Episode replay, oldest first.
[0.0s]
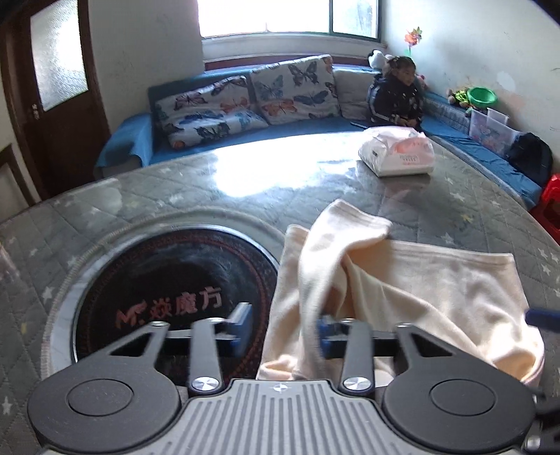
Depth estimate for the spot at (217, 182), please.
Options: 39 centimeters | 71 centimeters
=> 39 centimeters
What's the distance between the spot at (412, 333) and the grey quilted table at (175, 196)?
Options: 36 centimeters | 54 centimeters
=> 36 centimeters
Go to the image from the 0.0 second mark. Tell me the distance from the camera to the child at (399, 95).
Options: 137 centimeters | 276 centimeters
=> 137 centimeters
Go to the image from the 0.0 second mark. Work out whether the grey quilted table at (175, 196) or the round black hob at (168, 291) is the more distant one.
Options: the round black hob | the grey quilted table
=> the grey quilted table
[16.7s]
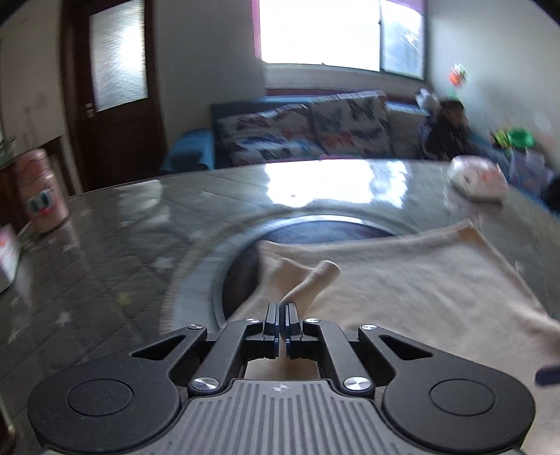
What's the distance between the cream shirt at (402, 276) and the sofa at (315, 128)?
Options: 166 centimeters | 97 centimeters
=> 166 centimeters
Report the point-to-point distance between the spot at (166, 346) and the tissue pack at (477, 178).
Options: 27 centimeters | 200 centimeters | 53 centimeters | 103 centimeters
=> 53 centimeters
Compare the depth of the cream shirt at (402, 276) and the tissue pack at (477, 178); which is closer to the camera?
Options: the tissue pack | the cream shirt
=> the cream shirt
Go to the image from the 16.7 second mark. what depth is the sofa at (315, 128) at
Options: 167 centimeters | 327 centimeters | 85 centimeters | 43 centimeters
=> 167 centimeters
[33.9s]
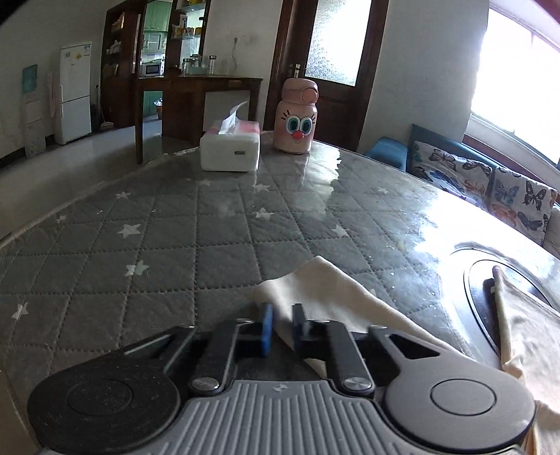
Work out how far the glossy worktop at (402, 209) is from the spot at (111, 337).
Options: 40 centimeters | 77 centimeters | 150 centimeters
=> 40 centimeters
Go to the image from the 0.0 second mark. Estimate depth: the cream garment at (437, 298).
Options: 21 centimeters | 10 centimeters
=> 21 centimeters
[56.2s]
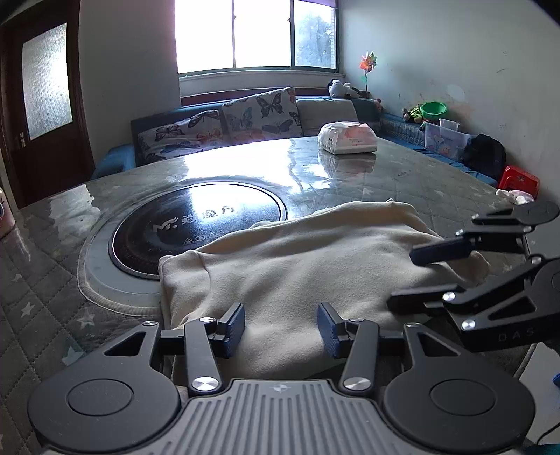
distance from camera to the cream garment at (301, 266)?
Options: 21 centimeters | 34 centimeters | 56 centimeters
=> 21 centimeters
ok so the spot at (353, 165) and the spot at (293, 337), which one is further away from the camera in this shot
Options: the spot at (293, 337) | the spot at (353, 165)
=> the spot at (353, 165)
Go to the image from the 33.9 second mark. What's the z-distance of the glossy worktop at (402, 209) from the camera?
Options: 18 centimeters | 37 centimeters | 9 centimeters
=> 37 centimeters
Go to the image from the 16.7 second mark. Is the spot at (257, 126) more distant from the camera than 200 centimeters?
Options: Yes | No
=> No
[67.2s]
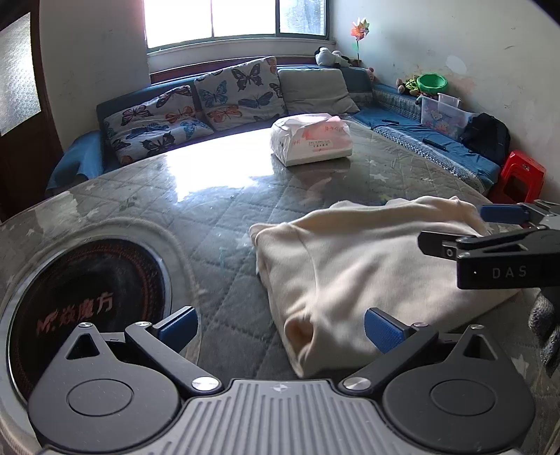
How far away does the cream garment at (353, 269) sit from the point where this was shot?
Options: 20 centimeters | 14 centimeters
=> 20 centimeters
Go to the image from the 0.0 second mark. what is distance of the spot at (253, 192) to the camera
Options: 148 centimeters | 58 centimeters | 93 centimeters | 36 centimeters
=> 36 centimeters
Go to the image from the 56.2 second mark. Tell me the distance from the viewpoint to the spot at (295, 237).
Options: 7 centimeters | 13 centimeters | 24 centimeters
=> 24 centimeters
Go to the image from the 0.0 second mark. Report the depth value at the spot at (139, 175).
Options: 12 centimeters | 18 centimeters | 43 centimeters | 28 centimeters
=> 43 centimeters
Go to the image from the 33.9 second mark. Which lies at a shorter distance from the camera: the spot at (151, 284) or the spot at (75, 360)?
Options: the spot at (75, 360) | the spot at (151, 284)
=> the spot at (75, 360)
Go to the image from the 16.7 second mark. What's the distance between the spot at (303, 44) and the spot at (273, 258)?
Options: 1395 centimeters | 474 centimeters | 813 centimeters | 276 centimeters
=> 276 centimeters
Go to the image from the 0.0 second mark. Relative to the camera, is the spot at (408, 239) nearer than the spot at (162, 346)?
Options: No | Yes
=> No
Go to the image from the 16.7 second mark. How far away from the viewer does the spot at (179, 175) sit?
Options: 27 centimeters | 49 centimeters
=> 49 centimeters
